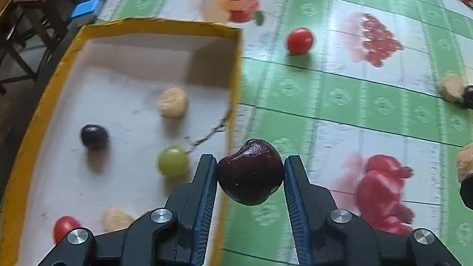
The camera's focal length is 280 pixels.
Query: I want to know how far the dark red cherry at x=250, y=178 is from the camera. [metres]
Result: Looks like 0.109 metres.
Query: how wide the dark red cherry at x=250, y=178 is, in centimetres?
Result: About 2.8 centimetres, judging by the image.
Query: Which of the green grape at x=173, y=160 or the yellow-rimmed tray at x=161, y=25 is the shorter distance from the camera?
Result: That would be the green grape.
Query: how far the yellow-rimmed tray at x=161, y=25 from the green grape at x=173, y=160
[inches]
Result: It comes to 5.3 inches.
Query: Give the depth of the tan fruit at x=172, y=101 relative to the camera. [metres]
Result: I'd say 0.245 metres.
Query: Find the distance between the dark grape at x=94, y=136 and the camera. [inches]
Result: It's roughly 8.8 inches from the lens.
